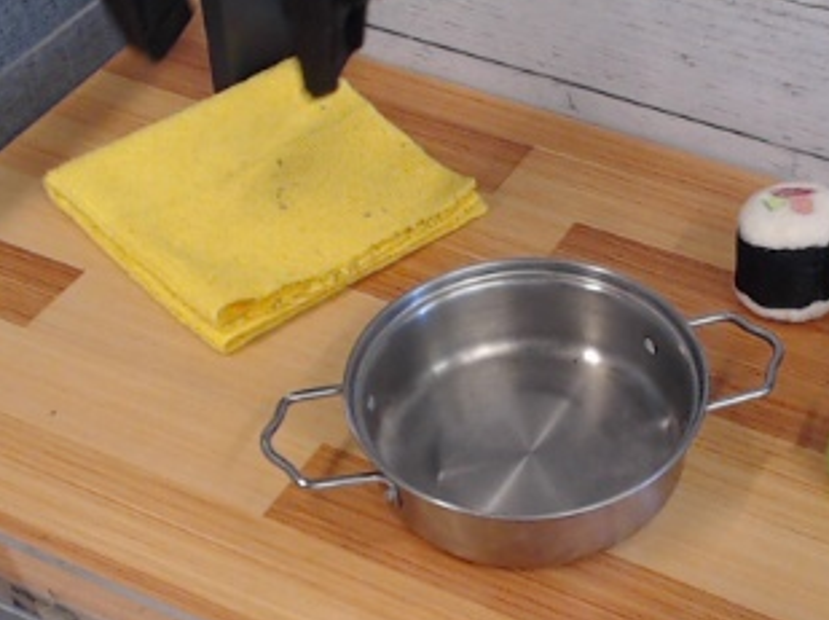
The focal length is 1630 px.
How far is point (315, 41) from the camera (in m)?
0.463
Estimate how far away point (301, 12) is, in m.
0.454
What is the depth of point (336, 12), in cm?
45.1
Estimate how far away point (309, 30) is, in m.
0.460
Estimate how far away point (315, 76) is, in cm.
47.6
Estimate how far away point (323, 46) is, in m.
0.464
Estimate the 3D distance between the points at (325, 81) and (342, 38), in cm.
1.9
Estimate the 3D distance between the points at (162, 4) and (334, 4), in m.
0.073
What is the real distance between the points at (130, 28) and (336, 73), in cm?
6.5
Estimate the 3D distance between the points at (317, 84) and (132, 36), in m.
0.059
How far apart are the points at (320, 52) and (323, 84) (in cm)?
1.4
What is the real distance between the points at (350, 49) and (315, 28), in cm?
3.1
